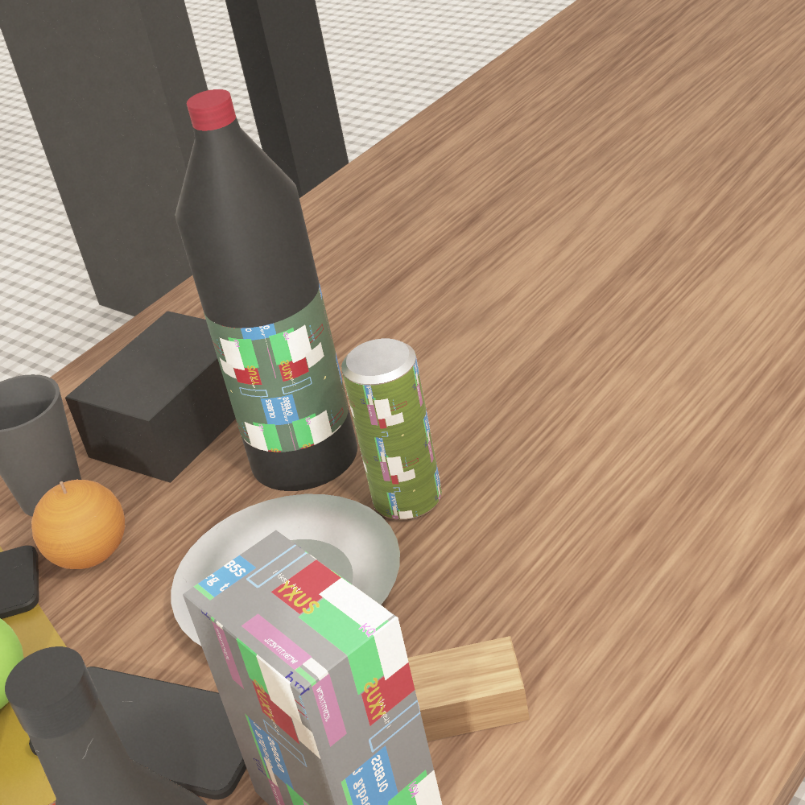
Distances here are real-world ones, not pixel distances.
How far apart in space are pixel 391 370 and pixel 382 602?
15.8 cm

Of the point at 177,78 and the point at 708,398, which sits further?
the point at 177,78

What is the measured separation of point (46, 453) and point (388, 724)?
1.450 feet

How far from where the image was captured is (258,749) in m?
0.745

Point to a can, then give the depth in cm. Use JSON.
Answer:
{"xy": [392, 427], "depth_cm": 92.3}

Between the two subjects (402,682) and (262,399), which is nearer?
(402,682)

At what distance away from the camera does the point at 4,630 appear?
2.875 ft

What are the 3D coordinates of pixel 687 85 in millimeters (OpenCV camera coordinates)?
(324, -360, 1494)

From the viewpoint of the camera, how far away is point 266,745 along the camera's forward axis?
28.69 inches

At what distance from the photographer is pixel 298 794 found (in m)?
0.729

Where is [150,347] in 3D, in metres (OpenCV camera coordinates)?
(-0.213, -0.047, 1.109)

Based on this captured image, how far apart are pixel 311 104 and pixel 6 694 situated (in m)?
2.351

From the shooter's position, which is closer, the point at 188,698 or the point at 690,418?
the point at 188,698

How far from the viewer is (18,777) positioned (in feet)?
2.765

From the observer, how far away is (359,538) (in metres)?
0.956

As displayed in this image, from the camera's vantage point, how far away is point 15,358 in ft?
8.688

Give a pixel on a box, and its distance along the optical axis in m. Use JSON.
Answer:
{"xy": [154, 400], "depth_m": 1.044}

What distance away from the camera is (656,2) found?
5.604ft

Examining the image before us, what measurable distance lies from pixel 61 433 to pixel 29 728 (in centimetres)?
56.3
